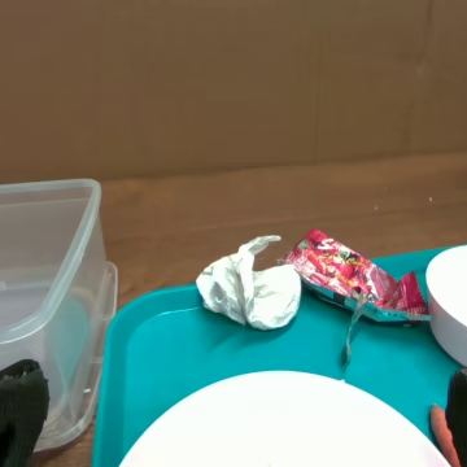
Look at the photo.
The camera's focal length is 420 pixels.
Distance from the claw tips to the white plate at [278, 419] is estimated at 0.186m.
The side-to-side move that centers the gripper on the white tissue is 0.005m to the right.
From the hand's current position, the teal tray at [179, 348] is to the left.
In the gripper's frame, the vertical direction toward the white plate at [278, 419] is down.
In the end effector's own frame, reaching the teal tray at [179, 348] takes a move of 0.053m to the left, 0.150m down and 0.183m forward.
